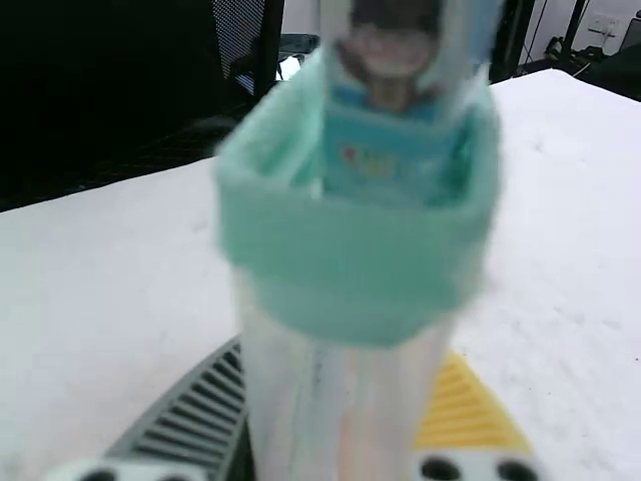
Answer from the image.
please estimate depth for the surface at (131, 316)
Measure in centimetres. 31.8 centimetres
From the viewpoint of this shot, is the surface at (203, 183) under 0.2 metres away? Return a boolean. false
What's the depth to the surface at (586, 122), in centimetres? 55.2 centimetres
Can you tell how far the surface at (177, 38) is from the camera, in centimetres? 55.3 centimetres
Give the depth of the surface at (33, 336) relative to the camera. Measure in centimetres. 30.4 centimetres
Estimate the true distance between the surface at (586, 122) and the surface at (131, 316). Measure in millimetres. 549 millimetres
